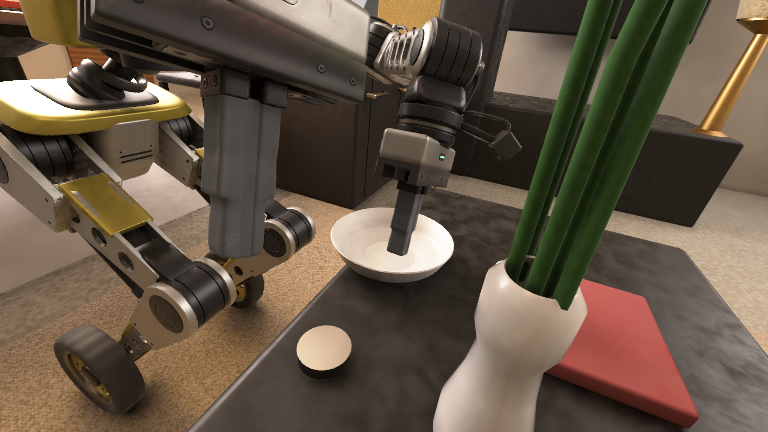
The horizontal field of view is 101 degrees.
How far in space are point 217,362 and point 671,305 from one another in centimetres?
99.7

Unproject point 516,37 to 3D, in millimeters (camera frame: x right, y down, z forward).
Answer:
(1188, -1600, 2868)

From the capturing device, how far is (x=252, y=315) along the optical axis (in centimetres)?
98.0

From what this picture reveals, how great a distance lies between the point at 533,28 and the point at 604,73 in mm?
3010

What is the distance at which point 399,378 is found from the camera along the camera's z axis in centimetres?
38.1

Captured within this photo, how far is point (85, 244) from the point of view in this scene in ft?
3.972

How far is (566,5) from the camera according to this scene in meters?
2.433

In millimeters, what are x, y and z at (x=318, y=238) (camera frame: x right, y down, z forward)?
(-286, 98, 1397)

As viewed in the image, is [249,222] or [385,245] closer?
[249,222]

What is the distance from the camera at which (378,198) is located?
1.857m

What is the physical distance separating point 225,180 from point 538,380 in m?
0.268

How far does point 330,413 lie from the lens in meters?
0.337

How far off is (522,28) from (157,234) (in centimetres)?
298.9

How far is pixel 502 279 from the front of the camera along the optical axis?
0.233 m

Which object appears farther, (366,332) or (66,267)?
(66,267)

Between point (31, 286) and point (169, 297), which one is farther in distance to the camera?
point (31, 286)

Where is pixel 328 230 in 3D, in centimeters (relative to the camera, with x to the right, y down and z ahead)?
(-25.4, 6.6, 146.4)

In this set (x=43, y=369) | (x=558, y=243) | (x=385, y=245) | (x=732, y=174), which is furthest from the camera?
(x=732, y=174)

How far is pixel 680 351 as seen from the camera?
463 millimetres

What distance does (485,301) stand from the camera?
0.243 metres

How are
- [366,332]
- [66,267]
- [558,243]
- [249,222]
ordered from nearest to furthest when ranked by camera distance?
[249,222] < [558,243] < [366,332] < [66,267]

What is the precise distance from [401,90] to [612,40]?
2.118 meters

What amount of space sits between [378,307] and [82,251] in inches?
51.08
